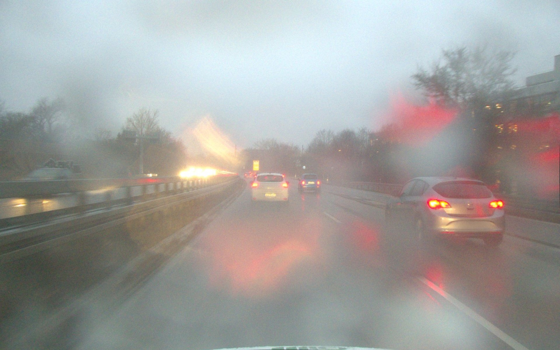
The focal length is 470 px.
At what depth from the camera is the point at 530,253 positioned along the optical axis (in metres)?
8.89

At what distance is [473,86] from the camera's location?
29049 millimetres

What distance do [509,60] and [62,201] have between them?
2855 cm

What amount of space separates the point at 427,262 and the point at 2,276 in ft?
22.9

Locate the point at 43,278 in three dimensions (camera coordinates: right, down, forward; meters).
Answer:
(-3.27, 1.37, 6.39)

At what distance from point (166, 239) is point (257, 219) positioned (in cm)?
1015

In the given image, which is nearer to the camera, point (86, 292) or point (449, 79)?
point (86, 292)

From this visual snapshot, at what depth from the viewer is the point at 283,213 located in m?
20.2

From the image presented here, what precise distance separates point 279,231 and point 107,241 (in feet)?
37.8

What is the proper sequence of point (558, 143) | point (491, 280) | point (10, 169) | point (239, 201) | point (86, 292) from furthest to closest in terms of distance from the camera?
point (558, 143) > point (10, 169) > point (239, 201) > point (491, 280) > point (86, 292)

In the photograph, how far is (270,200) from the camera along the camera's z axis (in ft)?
66.3

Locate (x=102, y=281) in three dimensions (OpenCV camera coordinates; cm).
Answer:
(-241, 139, 625)

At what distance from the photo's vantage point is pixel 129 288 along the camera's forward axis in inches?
247

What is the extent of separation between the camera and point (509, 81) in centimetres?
2874

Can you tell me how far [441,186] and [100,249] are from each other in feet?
21.6

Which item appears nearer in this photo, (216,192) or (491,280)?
(491,280)

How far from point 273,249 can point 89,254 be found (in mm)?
12576

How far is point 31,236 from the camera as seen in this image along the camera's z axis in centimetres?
560

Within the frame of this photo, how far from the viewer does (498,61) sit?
28246 mm

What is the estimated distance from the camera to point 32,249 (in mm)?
5455

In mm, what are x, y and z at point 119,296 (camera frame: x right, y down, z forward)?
(-2040, 1469, 5825)

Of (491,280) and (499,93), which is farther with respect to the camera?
(499,93)

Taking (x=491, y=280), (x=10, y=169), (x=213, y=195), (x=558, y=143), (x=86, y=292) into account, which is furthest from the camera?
(x=558, y=143)
